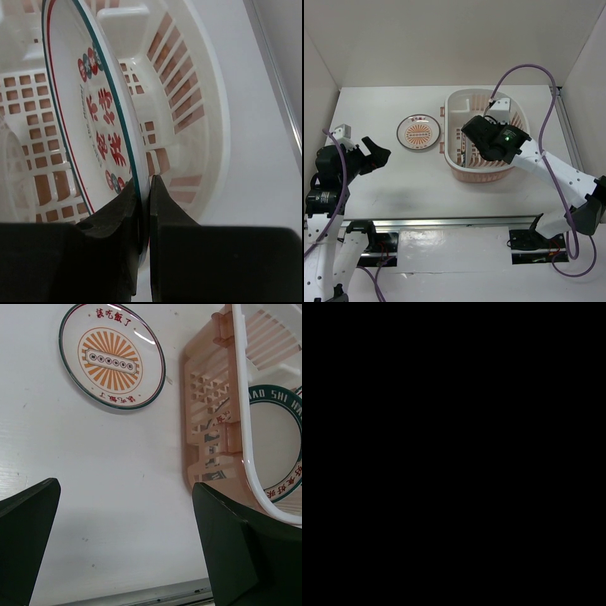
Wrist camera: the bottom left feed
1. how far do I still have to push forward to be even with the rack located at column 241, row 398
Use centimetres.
19.6 centimeters.
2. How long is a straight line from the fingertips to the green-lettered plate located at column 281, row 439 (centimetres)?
32.1 centimeters.
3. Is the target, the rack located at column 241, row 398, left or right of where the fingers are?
Right.
